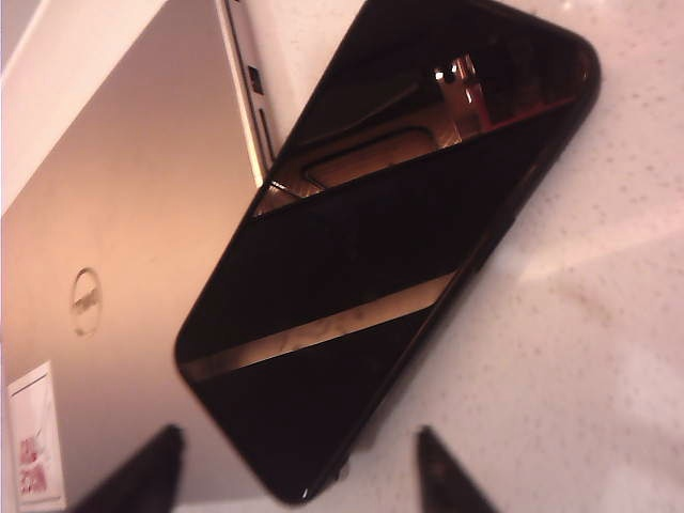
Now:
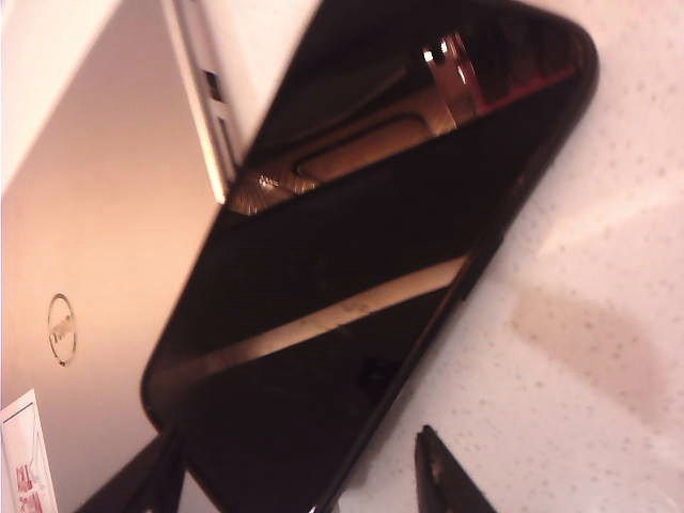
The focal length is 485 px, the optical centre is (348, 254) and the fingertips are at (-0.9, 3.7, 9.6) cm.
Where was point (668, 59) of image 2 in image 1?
[662, 73]
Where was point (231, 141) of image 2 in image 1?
[269, 132]
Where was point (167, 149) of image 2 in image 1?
[210, 134]
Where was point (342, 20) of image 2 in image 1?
[376, 30]
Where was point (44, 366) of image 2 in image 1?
[63, 338]
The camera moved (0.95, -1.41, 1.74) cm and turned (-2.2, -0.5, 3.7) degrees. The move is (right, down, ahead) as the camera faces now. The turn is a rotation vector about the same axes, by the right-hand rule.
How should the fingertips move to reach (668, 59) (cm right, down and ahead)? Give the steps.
In image 1: (662, 73)
Lens distortion: small
Without the rotation = (662, 73) rotated by (2.2, 0.5, -3.7) degrees = (660, 30)
Shift in y = 30 − 59 = -29 px
Pixels from centre = 30 − 254 = -224 px
Depth = (focal length × move down − pixels from centre × move ahead) / shift = (485 × (-1.41) − (-224) × 1.74) / (-29) = (-683.85 − (-389.76)) / (-29) = -294.09 / (-29) = 10.1 cm
Right of the camera = (x − centre x) × depth / focal length = (668 − 348) × 10.1 / 485 = 6.7 cm
Down from the camera = (y − centre y) × depth / focal length = (59 − 254) × 10.1 / 485 = -4.1 cm
From the fingertips = (right, down, depth) − fingertips = (6.7, -4.1, 10.1) − (-0.9, 3.7, 9.6) = (7.6, -7.8, 0.5) cm
Would the fingertips close on that exact spot? no
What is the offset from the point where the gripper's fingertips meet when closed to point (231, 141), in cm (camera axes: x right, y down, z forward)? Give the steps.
In image 1: (269, 132)
Lens distortion: small
Without the rotation = (269, 132) rotated by (2.2, 0.5, -3.7) degrees = (264, 117)
Shift in x = 264 − 231 = 33 px
Pixels from centre = 264 − 348 = -84 px
Depth = (focal length × move right − pixels from centre × move ahead) / shift = (485 × 0.95 − (-84) × 1.74) / 33 = (460.75 − (-146.16)) / 33 = 606.91 / 33 = 18.4 cm
Right of the camera = (x − centre x) × depth / focal length = (231 − 348) × 18.4 / 485 = -4.4 cm
Down from the camera = (y − centre y) × depth / focal length = (141 − 254) × 18.4 / 485 = -4.3 cm
From the fingertips = (right, down, depth) − fingertips = (-4.4, -4.3, 18.4) − (-0.9, 3.7, 9.6) = (-3.5, -8.0, 8.8) cm
Would the fingertips close on that exact spot? no
